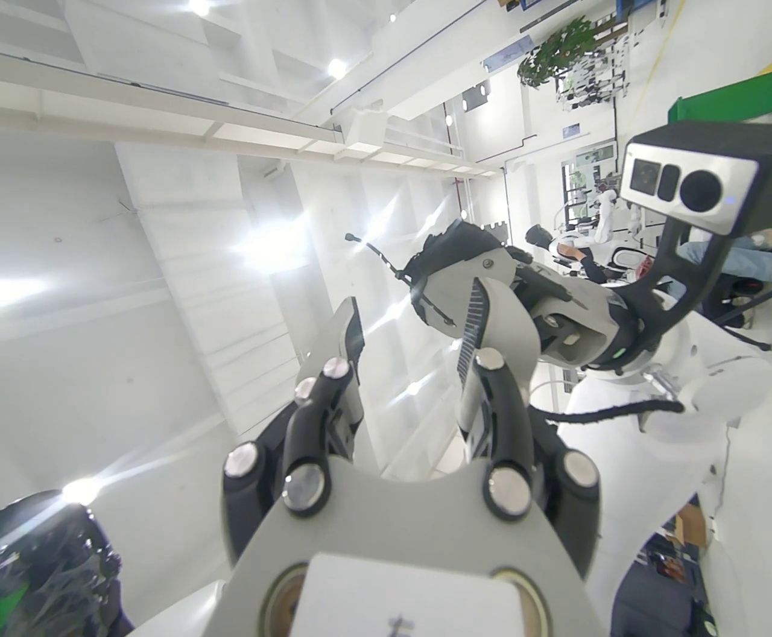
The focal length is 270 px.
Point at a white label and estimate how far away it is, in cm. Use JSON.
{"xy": [350, 596], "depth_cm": 4.5}
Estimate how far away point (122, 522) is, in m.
3.327
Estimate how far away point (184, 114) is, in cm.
328.8
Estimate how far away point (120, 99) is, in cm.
290.1
